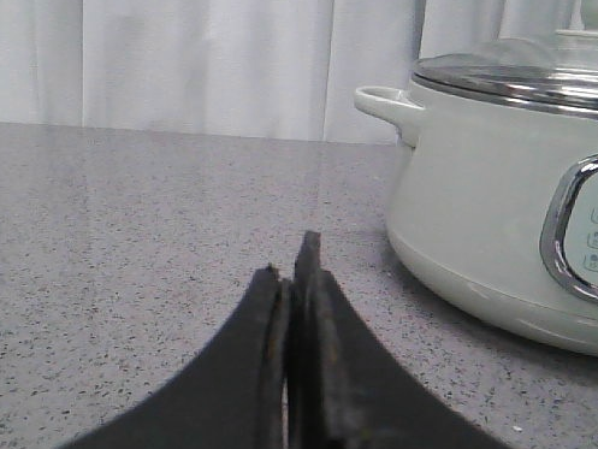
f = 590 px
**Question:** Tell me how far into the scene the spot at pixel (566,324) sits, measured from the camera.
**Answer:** Looks like 30.3 centimetres.

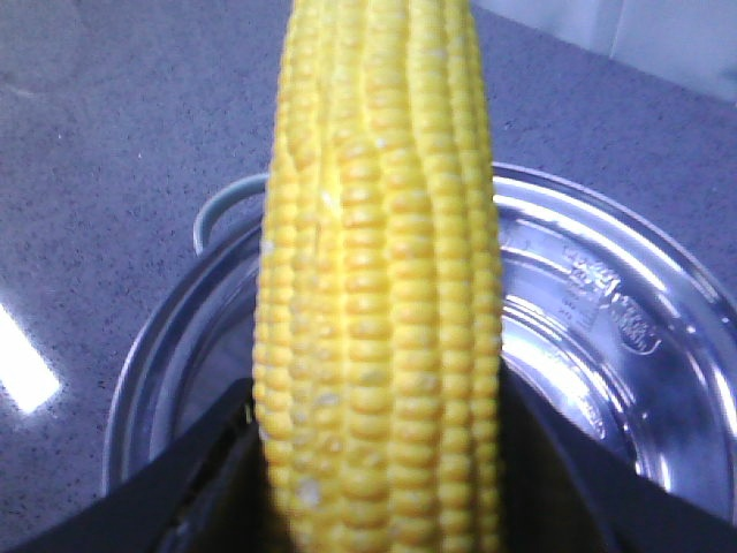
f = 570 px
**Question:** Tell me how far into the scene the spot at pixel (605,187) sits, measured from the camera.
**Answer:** Looks like 43.8 centimetres.

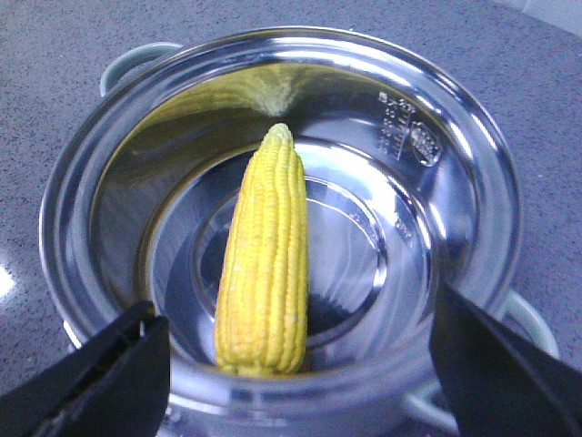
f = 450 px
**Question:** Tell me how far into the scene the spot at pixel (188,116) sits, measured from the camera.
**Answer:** Looks like 29.4 centimetres.

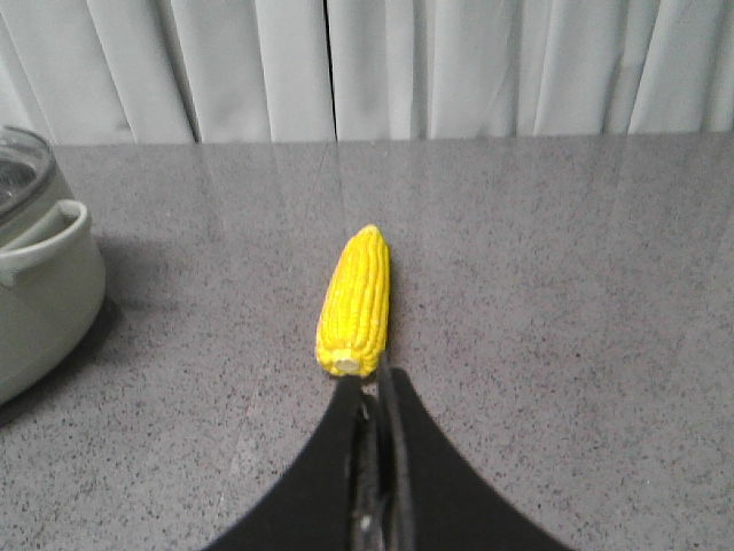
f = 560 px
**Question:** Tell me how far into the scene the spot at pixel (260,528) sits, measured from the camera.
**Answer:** Looks like 6.5 centimetres.

